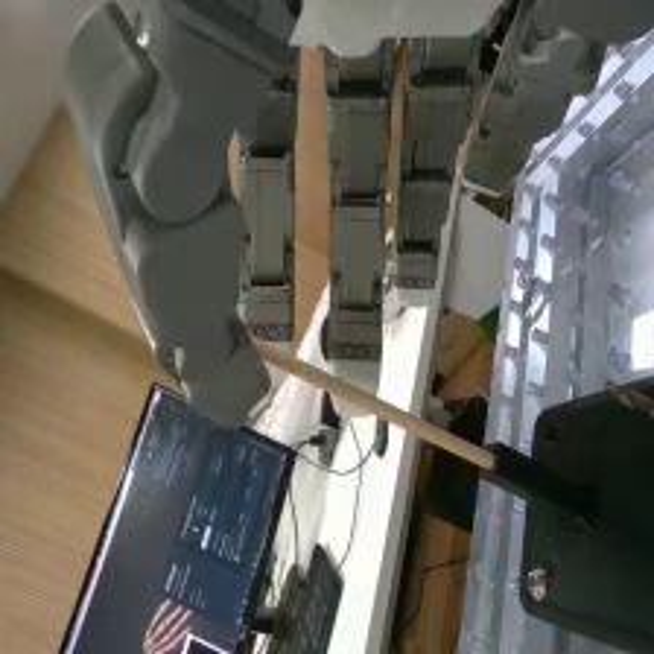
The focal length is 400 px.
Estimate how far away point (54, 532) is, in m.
2.161
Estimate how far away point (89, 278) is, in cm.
250.0
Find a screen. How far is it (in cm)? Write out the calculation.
Position in the image: (191, 512)
Edge pixels: (105, 517), (265, 574)
Size in the image = √((265 − 105)² + (574 − 517)²) = 170 px
Physical size ≈ 33.2 cm
Distance = focal length × physical size ÷ size in the image = 400 × 33.2 ÷ 170 = 78.1 cm
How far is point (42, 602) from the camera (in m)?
2.079
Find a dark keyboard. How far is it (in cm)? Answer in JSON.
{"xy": [313, 602], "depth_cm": 64.5}
